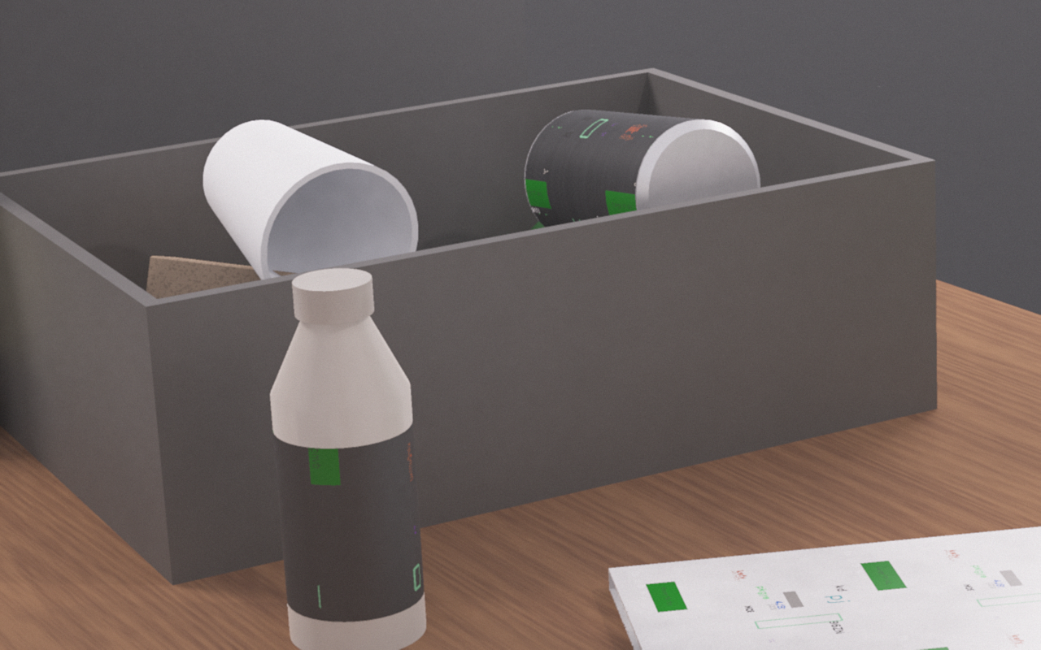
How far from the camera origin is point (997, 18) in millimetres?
5904

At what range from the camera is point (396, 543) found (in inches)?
41.72

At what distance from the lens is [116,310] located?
1.146 metres

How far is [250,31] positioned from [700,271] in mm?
611

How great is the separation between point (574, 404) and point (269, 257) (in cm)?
17.1

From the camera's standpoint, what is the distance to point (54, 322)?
4.045 feet

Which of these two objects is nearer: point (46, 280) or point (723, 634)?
point (723, 634)

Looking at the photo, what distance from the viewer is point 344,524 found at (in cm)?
104.9

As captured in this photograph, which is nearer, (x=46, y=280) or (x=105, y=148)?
(x=46, y=280)

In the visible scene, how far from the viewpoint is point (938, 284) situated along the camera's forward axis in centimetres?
149.7

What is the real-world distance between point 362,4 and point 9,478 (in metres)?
0.601

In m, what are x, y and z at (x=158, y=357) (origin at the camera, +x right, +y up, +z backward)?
(-0.145, -0.013, -1.118)

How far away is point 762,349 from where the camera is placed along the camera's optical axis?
1.251m

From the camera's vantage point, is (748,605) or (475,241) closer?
(748,605)

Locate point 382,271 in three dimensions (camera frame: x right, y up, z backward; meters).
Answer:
(-0.057, 0.022, -1.154)

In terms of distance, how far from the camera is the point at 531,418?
120.5 centimetres

